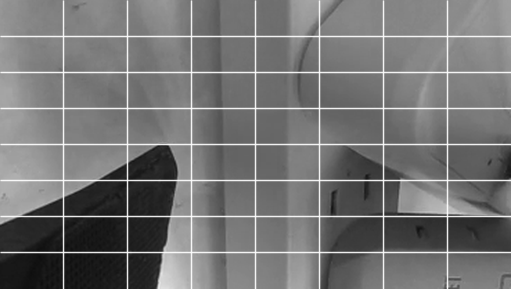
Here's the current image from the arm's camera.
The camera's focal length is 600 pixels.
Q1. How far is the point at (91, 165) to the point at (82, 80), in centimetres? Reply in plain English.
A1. The distance is about 2.2 cm.

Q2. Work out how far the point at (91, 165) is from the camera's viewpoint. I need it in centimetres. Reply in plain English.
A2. 15.9 cm.

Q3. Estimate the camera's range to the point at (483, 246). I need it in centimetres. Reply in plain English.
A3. Roughly 13.6 cm.

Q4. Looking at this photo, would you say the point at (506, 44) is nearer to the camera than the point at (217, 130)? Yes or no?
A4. yes

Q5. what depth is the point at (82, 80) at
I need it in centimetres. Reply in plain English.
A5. Looks like 15.0 cm.

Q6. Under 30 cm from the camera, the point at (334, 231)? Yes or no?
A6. yes

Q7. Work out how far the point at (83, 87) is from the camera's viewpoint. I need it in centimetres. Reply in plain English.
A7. 15.0 cm from the camera.

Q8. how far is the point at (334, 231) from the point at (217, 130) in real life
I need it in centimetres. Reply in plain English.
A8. roughly 4.3 cm

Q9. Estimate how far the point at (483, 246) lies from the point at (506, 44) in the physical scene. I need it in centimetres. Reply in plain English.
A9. approx 4.8 cm

